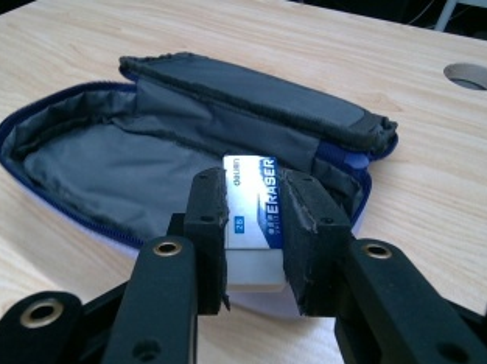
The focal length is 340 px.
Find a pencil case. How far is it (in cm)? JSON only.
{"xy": [108, 147], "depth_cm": 25.2}
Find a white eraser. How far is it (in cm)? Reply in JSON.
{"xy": [254, 227], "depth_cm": 9.5}
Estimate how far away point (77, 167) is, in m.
0.23
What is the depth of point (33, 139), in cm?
23.0
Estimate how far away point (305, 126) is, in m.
0.20
